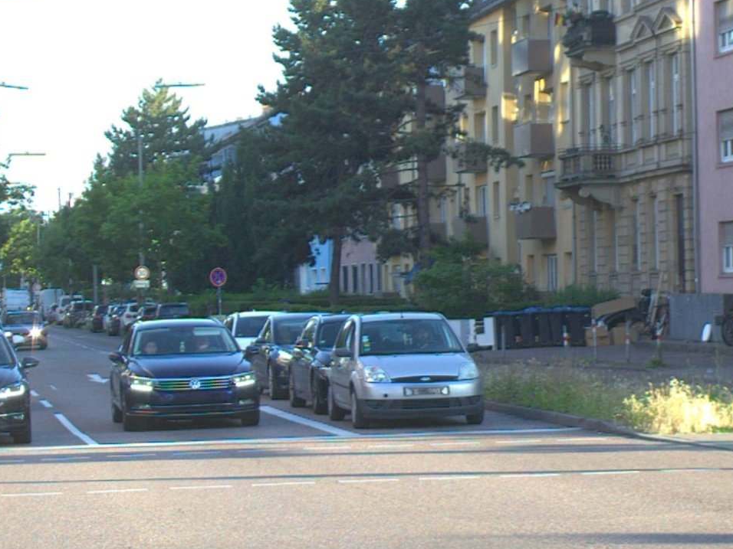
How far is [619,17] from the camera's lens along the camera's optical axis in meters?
79.3

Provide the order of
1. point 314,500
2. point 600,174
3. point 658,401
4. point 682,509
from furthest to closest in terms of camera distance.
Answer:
point 600,174
point 658,401
point 314,500
point 682,509

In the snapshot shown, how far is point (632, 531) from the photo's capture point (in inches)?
564

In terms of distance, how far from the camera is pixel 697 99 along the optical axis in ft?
233

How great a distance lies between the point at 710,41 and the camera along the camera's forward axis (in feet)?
231

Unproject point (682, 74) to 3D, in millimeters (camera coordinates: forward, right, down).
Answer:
(73091, 8790, -5525)

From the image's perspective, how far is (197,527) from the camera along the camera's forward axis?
1525cm

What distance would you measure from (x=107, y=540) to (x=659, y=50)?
6231 centimetres

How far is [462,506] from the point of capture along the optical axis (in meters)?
16.4

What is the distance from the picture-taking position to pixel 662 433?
25007 mm

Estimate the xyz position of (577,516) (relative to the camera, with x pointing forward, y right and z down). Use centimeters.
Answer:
(1545, 124, 141)

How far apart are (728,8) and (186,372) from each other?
3792 centimetres

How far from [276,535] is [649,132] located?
61.9m

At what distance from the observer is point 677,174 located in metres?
73.3

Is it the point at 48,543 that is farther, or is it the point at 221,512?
the point at 221,512

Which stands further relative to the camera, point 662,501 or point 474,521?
point 662,501

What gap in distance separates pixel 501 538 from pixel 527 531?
0.25 metres

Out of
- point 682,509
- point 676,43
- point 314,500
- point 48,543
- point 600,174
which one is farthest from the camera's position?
point 600,174

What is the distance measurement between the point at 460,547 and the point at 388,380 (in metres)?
19.3

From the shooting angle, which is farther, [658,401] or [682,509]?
[658,401]

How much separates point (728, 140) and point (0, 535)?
55.7 metres

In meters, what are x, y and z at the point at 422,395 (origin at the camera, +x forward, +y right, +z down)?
(33.02, 0.71, 1.52)

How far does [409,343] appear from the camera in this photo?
3301 centimetres
